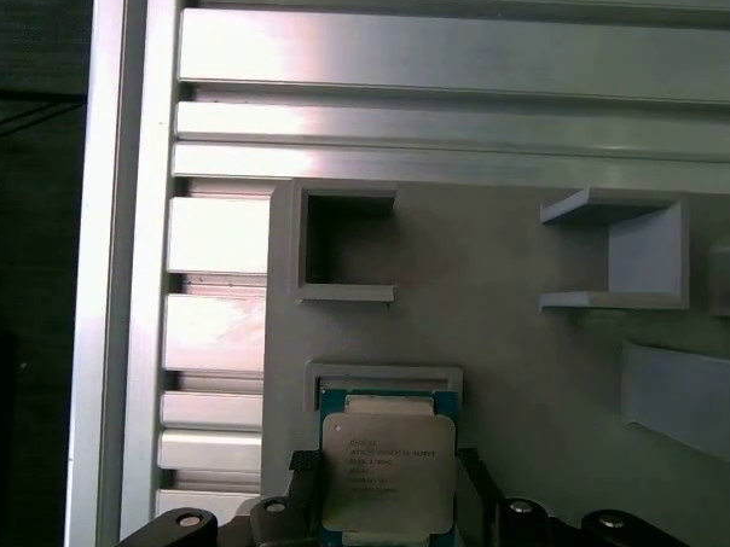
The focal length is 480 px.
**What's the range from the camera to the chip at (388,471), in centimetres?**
Roughly 15.0 cm

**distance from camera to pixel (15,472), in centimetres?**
Roughly 100.4 cm

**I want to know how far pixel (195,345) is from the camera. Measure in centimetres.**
Roughly 19.4 cm

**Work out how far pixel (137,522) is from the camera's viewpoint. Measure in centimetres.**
Roughly 19.0 cm

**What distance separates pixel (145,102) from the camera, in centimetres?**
Roughly 19.8 cm

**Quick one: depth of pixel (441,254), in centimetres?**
Roughly 19.0 cm

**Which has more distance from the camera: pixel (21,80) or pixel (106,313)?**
Pixel (21,80)

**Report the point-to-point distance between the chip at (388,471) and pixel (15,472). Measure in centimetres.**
Roughly 120.1 cm

